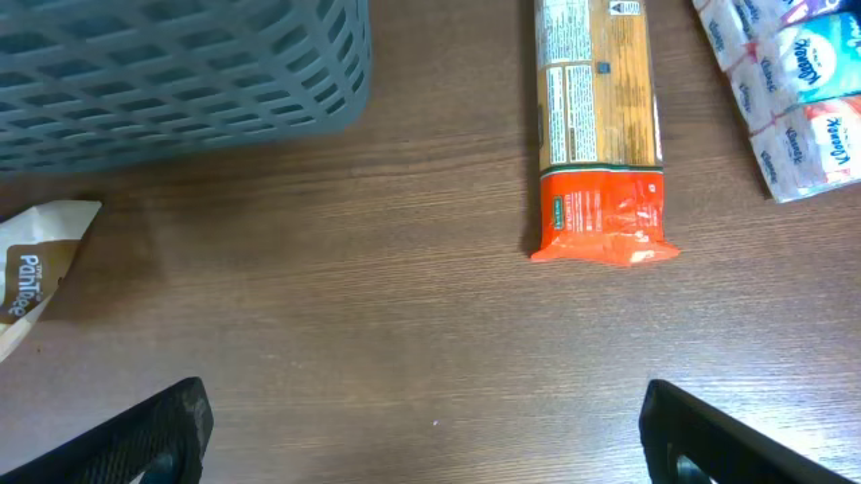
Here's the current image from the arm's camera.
Reading the camera's view from left to right, is the gripper reached before the orange snack pack at pixel (602,172)?
Answer: Yes
Would the orange snack pack at pixel (602,172) be cut away before the middle if you cropped the photo bit by bit from its left side?
Answer: No
Turning the image 90 degrees counterclockwise, in which half would the tan bag at pixel (43,233) land, bottom or top?
Answer: Bottom
For the slowest grab of the tan bag at pixel (43,233), should the gripper parked at the left or right edge of the picture be used?
Answer: Right
